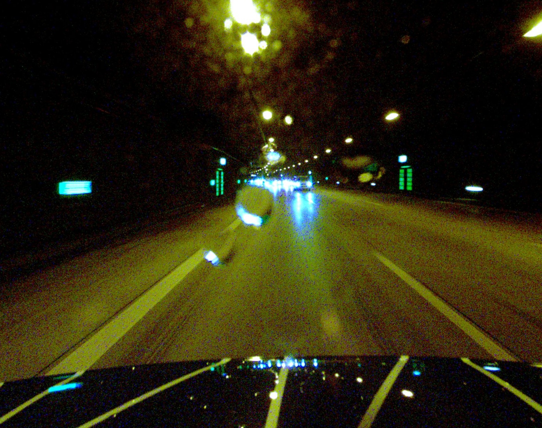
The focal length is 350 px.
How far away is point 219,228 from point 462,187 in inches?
599

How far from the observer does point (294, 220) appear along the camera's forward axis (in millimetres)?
13852

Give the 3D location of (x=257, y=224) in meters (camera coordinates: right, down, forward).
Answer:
(-0.50, 0.39, 12.96)

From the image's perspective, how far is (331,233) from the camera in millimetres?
10399

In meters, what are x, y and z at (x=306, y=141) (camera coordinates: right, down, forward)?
(3.25, -6.61, 30.82)

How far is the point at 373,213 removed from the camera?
15.4 m

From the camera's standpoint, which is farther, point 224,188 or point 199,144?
point 224,188

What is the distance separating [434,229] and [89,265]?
9.20 m

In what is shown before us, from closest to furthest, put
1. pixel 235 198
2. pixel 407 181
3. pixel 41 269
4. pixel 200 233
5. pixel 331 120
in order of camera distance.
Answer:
pixel 41 269 < pixel 200 233 < pixel 331 120 < pixel 407 181 < pixel 235 198

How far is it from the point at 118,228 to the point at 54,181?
3.53 m

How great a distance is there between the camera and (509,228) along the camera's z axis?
985 centimetres

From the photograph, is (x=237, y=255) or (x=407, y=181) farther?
(x=407, y=181)

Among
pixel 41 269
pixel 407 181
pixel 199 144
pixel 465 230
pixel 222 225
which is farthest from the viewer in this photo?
pixel 407 181

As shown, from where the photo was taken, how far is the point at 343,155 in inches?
1971

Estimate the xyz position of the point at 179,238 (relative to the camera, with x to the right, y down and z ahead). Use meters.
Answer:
(-2.70, 0.72, 10.53)

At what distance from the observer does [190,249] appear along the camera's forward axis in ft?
29.0

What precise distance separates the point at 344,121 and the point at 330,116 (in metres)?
1.76

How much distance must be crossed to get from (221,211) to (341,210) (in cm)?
636

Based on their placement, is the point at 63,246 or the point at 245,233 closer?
the point at 63,246

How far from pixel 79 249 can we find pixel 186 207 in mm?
11280

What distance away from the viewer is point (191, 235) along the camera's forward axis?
11022 millimetres

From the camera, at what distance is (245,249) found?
337 inches

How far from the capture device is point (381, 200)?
22483 mm
